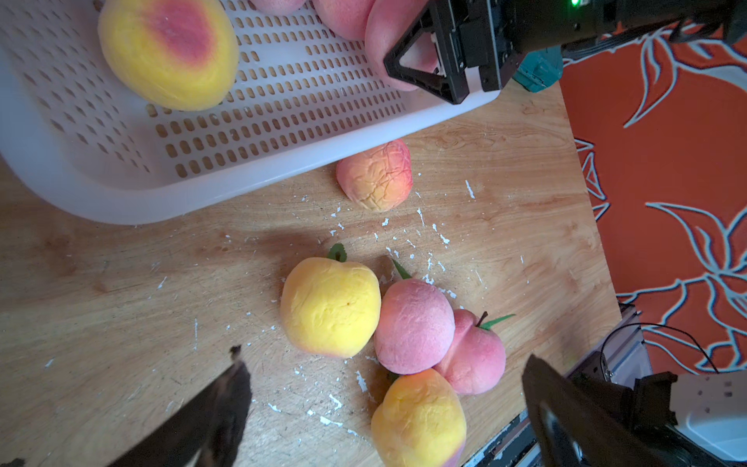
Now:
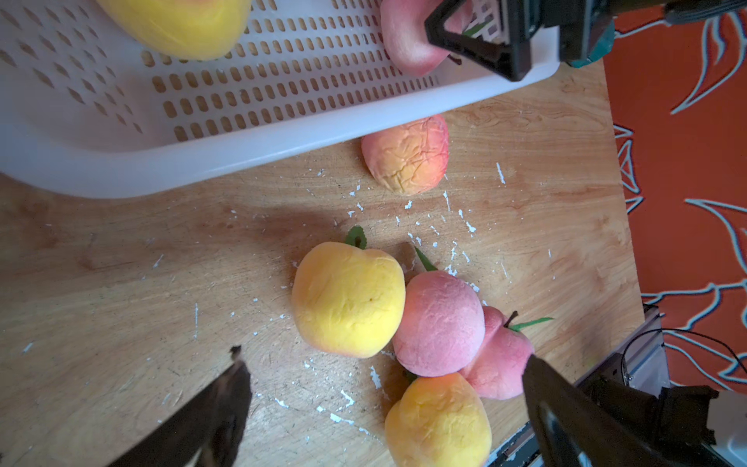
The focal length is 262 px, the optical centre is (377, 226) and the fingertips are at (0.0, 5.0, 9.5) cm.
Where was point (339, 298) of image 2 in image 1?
[320, 304]
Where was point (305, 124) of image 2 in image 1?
[287, 155]
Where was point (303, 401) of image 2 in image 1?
[294, 405]
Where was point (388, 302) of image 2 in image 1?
[364, 306]
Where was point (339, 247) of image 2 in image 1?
[320, 261]
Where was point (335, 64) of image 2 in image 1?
[312, 101]
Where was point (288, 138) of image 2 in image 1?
[272, 168]
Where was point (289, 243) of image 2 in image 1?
[278, 261]
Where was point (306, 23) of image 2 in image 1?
[285, 69]
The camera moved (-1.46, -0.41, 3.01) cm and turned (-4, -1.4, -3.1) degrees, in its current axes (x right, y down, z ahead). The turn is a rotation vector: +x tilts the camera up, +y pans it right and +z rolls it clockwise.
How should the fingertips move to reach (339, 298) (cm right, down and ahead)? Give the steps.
Same point in image 1: (320, 304)
Lens distortion: small
With the camera's turn undone = (320, 304) rotated by (4, 1.4, 3.1) degrees = (324, 281)
Parallax in y = 281 - 298 = -17 px
Pixels from centre = 281 - 226 = 55 px
Depth = (focal length × move down - pixels from centre × move ahead) / parallax = (262 × (-0.41) - 55 × 3.01) / (-17) = (-107.42 - 165.55) / (-17) = -272.97 / (-17) = 16.1 cm
Right of the camera ≈ -2.3 cm
Down from the camera ≈ 4.2 cm
Offset = (right, down, depth) - fingertips = (-2.3, 4.2, 16.1) - (0.0, 5.0, 9.5) = (-2.3, -0.8, 6.6) cm
Between the fingers? no
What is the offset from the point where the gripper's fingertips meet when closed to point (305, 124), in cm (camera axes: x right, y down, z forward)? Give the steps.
Same point in image 1: (287, 155)
Lens distortion: small, but non-square pixels can throw off triangulation
Depth ≈ 11.3 cm
Right of the camera ≈ -3.1 cm
Down from the camera ≈ -4.1 cm
Offset = (right, down, depth) - fingertips = (-3.1, -4.1, 11.3) - (0.0, 5.0, 9.5) = (-3.1, -9.1, 1.8) cm
Between the fingers? no
